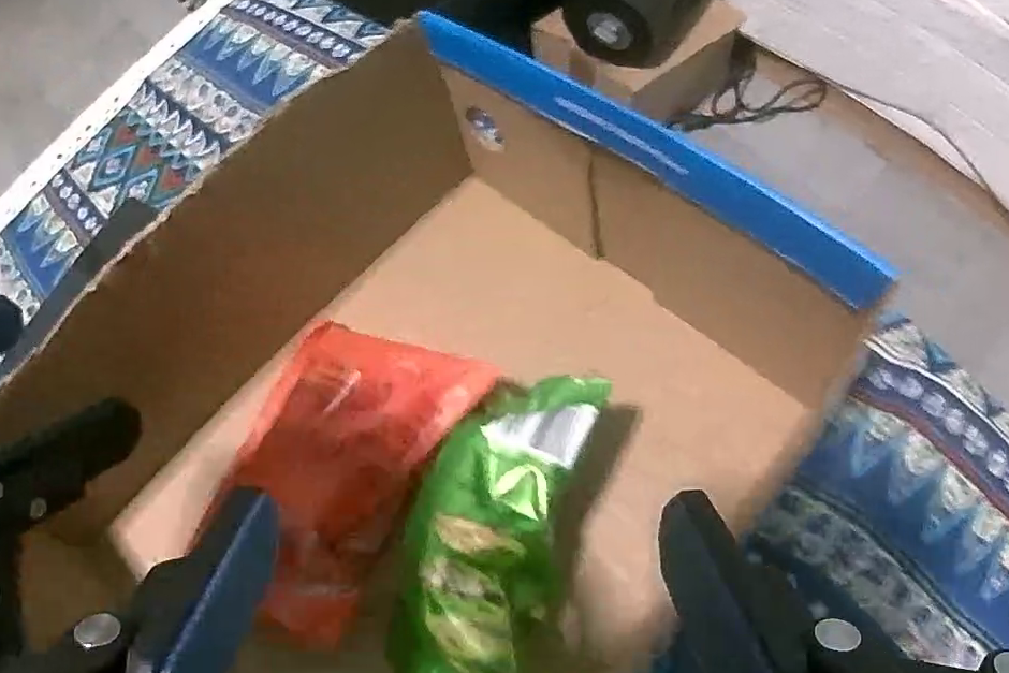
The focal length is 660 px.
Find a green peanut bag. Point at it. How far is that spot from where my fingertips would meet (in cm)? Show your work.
Where the fingertips would meet: at (472, 515), depth ≈ 12.9 cm
Green peanut bag: at (480, 531), depth ≈ 22.0 cm
Forward = object depth - fingertip depth = 22.0 - 12.9 = 9.1 cm
Right of the fingertips ≈ 0.3 cm
Down from the fingertips ≈ 3.2 cm
Total distance = sqrt(forward^2 + right^2 + down^2) = sqrt(9.1^2 + 0.3^2 + 3.2^2) = 9.7 cm
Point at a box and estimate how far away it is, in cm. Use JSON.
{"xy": [443, 192], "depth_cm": 35.4}
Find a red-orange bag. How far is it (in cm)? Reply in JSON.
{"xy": [354, 415], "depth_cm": 27.4}
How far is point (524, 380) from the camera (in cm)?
30.4
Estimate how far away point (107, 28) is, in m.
1.250
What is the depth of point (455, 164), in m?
0.346
